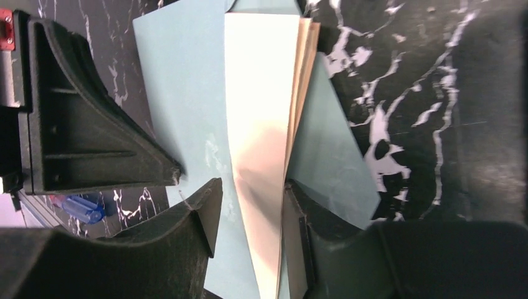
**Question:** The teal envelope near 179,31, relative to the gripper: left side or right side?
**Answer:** The teal envelope near 179,31? left.

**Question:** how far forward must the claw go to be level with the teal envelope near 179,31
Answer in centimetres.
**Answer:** 8.6 centimeters.

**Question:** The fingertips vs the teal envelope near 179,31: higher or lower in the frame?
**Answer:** The fingertips are lower in the frame.

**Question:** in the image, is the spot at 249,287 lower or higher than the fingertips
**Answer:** In the image, the spot at 249,287 appears lower than the fingertips.

